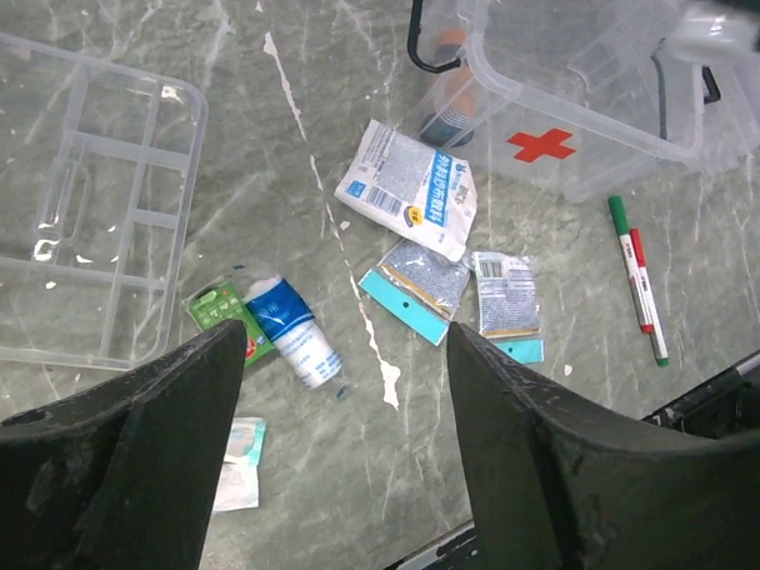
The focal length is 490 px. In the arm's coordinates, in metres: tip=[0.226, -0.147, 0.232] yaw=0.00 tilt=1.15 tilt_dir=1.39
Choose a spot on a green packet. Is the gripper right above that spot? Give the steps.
Green packet: pixel (220, 304)
Where the gripper would land: (257, 368)
Offset right in the image ≈ -0.031 m
Offset up in the image ≈ 0.041 m
Image right, in the arm's axes = (cos(yaw), sin(yaw)) = (cos(0.00), sin(0.00)) = (1.000, 0.000)
Image up, in the arm's axes = (-sin(yaw), cos(yaw)) = (0.000, 1.000)
Move = offset right · image right + offset up · image up = -0.031 · (1.000, 0.000) + 0.041 · (0.000, 1.000) = (-0.031, 0.041) m
Target = tip + move = (0.226, -0.147) + (-0.031, 0.041) = (0.195, -0.106) m
Distance to move = √((-0.031)² + 0.041²) = 0.051 m
Lined up (within 0.02 m)? 0.051 ≥ 0.02, so no
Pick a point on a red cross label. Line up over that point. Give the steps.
Red cross label: pixel (550, 145)
Where the gripper would land: (257, 368)
Offset right in the image ≈ 0.216 m
Offset up in the image ≈ 0.182 m
Image right, in the arm's axes = (cos(yaw), sin(yaw)) = (cos(0.00), sin(0.00)) = (1.000, 0.000)
Image up, in the arm's axes = (-sin(yaw), cos(yaw)) = (0.000, 1.000)
Move = offset right · image right + offset up · image up = 0.216 · (1.000, 0.000) + 0.182 · (0.000, 1.000) = (0.216, 0.182) m
Target = tip + move = (0.226, -0.147) + (0.216, 0.182) = (0.442, 0.035) m
Distance to move = √(0.216² + 0.182²) = 0.282 m
Lined up before the move (within 0.02 m)? 0.282 ≥ 0.02, so no
